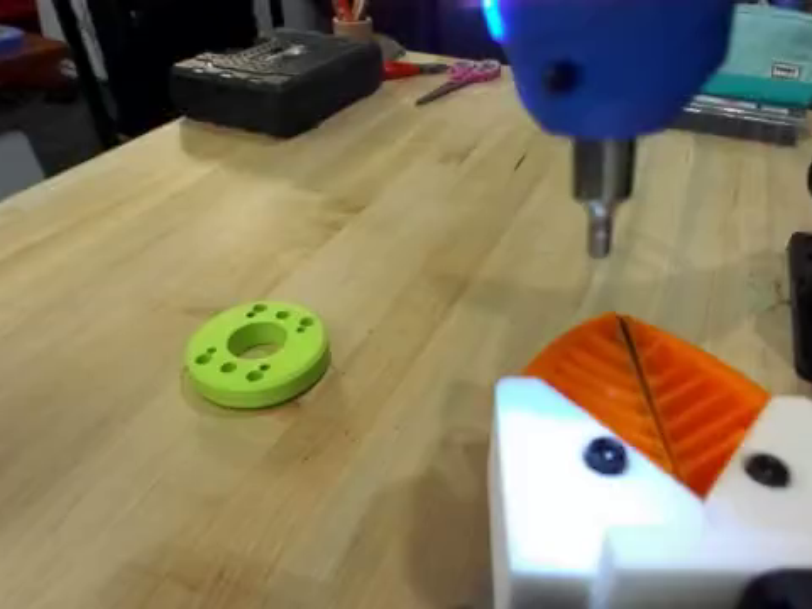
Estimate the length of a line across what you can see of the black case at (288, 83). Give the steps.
Real size ~ 26.1 cm
Edges: (171, 83), (379, 83)
Size in the image = 379 - 171 = 208 px
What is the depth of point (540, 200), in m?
0.609
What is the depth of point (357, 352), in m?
0.424
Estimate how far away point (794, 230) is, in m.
0.570
